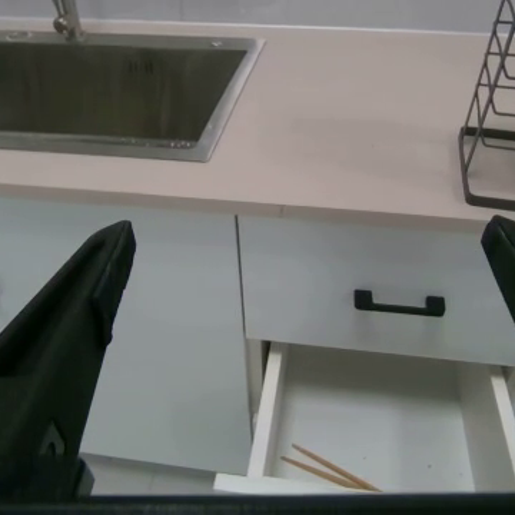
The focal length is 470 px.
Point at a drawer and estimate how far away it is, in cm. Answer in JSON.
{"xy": [405, 417], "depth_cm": 71.6}
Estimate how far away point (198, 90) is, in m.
0.819
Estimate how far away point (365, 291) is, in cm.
52.6
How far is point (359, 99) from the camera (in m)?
0.632
